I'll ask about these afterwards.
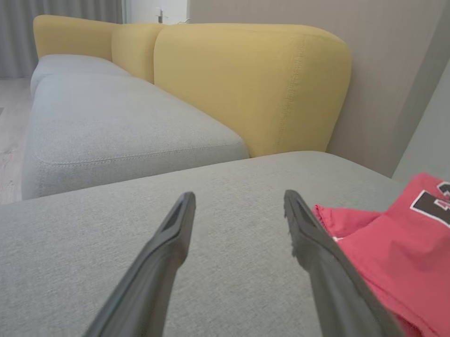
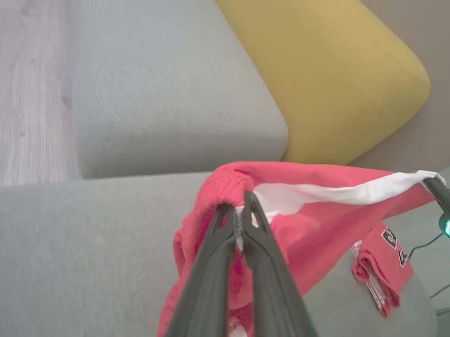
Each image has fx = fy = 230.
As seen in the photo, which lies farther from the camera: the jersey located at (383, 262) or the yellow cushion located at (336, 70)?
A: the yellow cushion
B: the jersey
A
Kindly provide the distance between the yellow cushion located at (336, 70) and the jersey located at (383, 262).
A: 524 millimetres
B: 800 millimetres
A
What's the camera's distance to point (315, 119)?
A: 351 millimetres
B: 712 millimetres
B
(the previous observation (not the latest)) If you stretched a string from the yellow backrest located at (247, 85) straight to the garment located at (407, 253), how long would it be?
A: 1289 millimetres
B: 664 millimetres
B
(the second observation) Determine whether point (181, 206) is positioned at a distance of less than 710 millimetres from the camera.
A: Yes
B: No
A
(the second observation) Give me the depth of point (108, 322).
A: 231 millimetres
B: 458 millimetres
A
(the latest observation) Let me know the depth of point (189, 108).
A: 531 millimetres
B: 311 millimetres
A
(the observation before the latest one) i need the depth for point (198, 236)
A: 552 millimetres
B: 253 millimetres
B
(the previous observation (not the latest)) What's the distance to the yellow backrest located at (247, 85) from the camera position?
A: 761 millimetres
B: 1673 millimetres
A
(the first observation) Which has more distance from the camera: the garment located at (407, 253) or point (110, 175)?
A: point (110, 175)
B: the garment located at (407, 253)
A
